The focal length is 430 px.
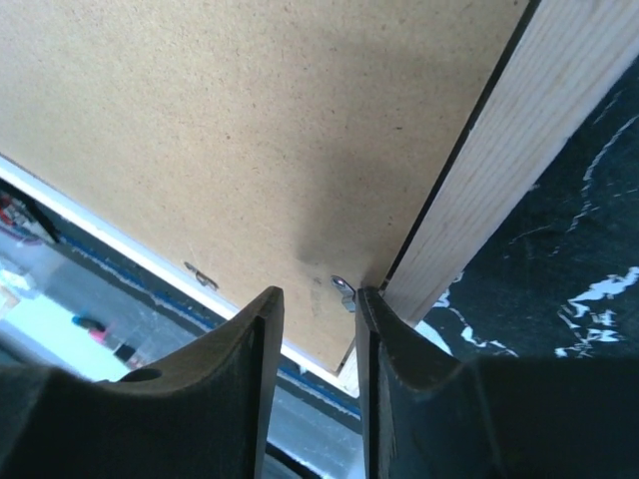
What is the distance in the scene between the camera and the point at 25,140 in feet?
0.845

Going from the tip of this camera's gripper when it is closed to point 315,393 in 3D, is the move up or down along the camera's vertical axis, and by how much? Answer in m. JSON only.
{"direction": "down", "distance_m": 0.105}

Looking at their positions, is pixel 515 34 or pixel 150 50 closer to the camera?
pixel 515 34

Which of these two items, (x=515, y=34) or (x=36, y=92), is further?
(x=36, y=92)

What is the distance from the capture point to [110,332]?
796mm

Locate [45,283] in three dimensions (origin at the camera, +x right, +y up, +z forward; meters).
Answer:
(-0.476, -0.078, 0.769)

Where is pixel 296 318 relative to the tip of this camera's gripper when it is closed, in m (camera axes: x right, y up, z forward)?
(-0.010, -0.019, 0.059)

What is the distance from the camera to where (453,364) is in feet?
0.256

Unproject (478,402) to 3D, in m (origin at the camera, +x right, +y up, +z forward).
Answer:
(0.014, -0.014, 0.037)

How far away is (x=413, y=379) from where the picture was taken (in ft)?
0.218

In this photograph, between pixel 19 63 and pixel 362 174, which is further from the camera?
pixel 19 63

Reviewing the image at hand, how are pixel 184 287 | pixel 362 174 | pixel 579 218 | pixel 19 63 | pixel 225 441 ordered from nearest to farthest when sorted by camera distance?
pixel 225 441
pixel 579 218
pixel 362 174
pixel 19 63
pixel 184 287

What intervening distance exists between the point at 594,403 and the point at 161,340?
58.3 centimetres

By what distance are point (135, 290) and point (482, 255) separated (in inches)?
14.41

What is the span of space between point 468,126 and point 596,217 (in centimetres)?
3.8

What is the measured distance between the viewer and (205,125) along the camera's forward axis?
151 millimetres

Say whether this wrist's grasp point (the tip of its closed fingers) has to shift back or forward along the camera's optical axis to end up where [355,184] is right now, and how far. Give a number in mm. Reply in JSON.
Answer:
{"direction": "back", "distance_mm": 22}

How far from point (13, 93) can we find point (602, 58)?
0.258 meters

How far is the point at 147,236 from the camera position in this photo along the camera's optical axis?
24.8 centimetres

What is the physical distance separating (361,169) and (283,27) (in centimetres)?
4.2

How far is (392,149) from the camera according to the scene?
11.3 cm

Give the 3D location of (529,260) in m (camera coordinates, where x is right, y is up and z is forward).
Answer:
(0.061, -0.006, 0.123)

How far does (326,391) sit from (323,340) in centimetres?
14.0

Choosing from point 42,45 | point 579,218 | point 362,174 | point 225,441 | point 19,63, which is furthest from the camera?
point 19,63

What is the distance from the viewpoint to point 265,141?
0.454ft

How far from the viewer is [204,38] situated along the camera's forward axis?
0.406 feet

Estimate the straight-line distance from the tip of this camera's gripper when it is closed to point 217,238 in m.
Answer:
0.071
